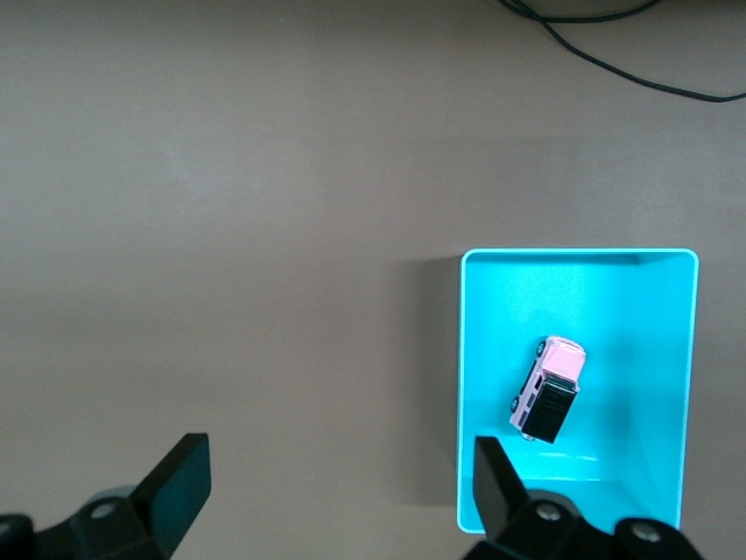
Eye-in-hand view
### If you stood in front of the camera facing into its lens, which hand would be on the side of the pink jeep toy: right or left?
left

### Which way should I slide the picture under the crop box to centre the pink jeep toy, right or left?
left

